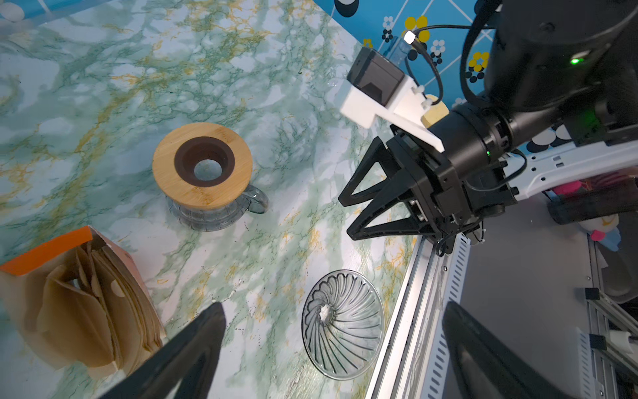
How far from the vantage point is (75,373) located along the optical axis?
0.236 metres

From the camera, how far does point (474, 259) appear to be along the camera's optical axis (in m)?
0.490

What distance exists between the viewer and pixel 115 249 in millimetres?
208

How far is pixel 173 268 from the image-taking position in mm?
296

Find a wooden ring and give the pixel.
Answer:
[202, 166]

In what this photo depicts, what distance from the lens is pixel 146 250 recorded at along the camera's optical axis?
0.958 feet

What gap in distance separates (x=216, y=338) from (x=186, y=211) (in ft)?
0.776

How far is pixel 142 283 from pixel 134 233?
0.098 m

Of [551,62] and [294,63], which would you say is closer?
[551,62]

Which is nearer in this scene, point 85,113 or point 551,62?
point 551,62

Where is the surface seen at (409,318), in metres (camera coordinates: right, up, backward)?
(0.135, -0.219, -0.392)

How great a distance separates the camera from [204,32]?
444mm

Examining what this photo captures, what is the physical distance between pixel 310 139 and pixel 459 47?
45.8 cm

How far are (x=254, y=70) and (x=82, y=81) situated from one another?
259mm

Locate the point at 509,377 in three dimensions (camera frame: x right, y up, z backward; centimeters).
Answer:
(4.8, -4.9, -6.1)

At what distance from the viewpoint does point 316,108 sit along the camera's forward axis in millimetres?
481

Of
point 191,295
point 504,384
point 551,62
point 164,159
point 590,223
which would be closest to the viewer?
point 504,384

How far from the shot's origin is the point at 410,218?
0.691ft
